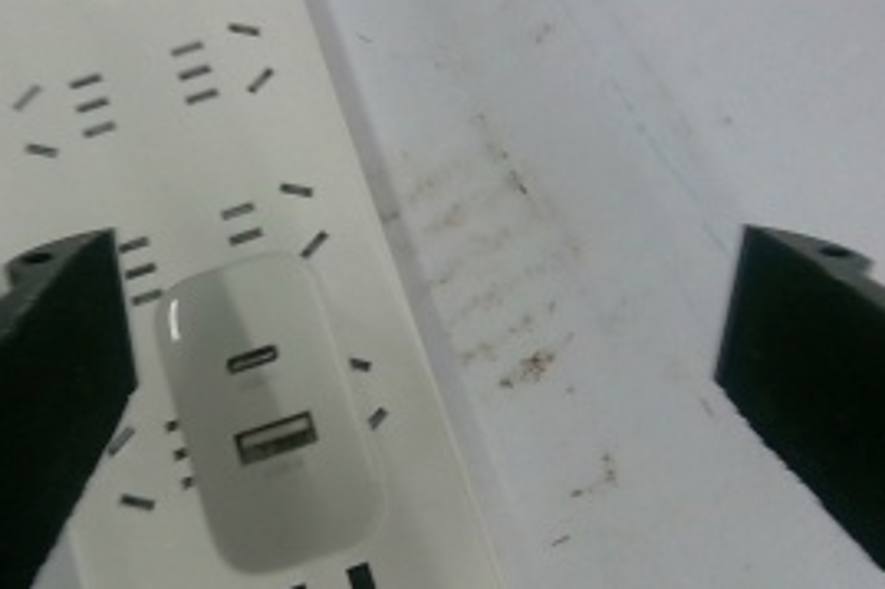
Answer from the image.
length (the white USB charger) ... 68 millimetres
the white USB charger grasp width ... 37 millimetres
